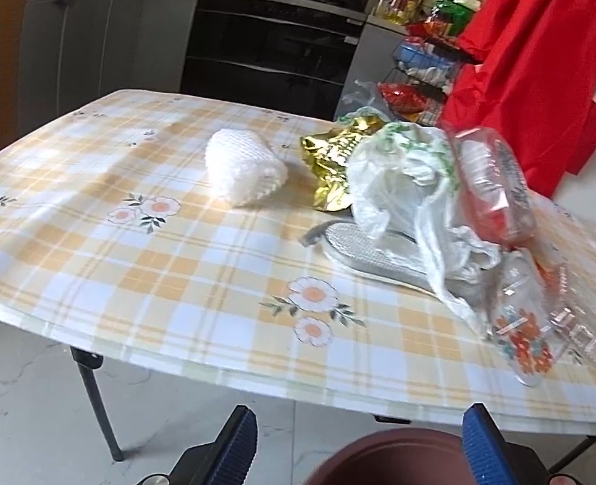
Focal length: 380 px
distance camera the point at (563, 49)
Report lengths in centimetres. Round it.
~54 cm

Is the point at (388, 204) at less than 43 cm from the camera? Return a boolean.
True

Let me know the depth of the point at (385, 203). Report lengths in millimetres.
~299 mm

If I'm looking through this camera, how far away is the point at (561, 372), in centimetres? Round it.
~27 cm

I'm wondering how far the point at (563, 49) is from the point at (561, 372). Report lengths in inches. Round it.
~25 in

